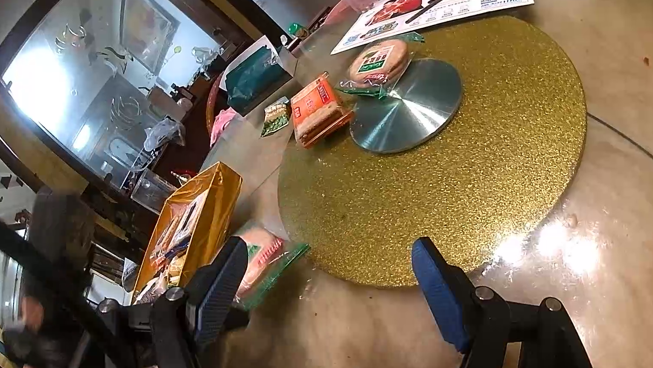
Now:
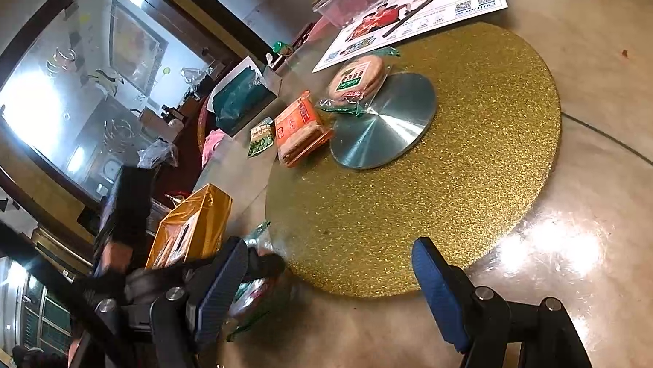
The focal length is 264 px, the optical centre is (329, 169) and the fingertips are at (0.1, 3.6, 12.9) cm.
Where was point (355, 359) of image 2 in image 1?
[366, 350]
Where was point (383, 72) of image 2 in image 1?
[407, 57]
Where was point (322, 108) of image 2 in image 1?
[342, 90]
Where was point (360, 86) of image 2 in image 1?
[384, 69]
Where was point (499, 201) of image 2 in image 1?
[525, 193]
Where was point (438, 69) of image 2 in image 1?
[463, 58]
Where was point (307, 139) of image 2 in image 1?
[326, 120]
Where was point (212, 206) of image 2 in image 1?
[222, 184]
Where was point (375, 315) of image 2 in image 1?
[391, 305]
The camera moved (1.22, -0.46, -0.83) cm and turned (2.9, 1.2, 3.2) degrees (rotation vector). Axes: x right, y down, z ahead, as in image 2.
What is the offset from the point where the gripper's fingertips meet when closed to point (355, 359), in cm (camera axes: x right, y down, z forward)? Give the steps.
Match in image 1: (366, 350)
Lens distortion: too large to triangulate
Estimated depth ~ 14.9 cm
Right of the camera ~ 1.8 cm
Down from the camera ~ 13.3 cm
Offset = (right, down, depth) - fingertips = (1.8, 13.3, 14.9) - (0.1, 3.6, 12.9) = (1.7, 9.7, 2.0) cm
Between the fingers? no
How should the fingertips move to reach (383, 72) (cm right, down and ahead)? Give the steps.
Match in image 1: (407, 57)
Lens distortion: too large to triangulate
Estimated depth ~ 25.9 cm
Right of the camera ~ 5.6 cm
Down from the camera ~ -10.2 cm
Offset = (right, down, depth) - fingertips = (5.6, -10.2, 25.9) - (0.1, 3.6, 12.9) = (5.5, -13.8, 13.0) cm
Between the fingers? no
